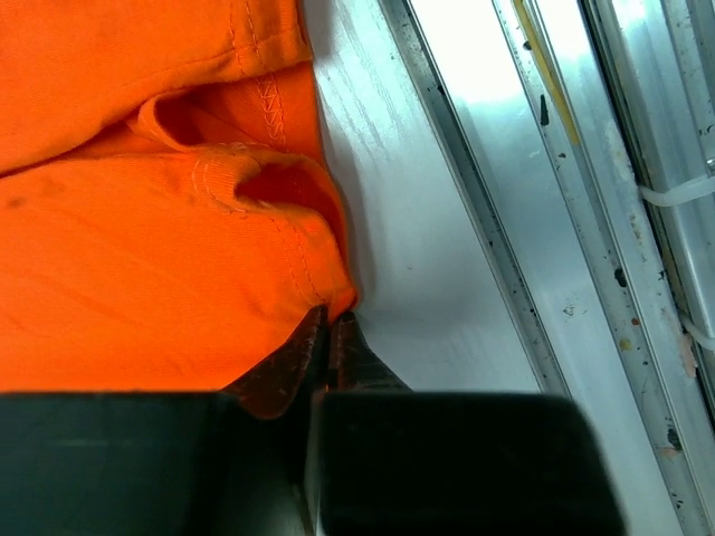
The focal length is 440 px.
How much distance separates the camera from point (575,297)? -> Somewhere near 139 millimeters.
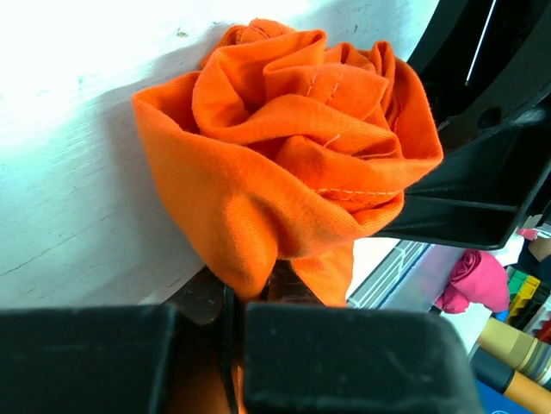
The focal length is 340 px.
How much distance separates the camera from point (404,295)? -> Somewhere near 536 millimeters.
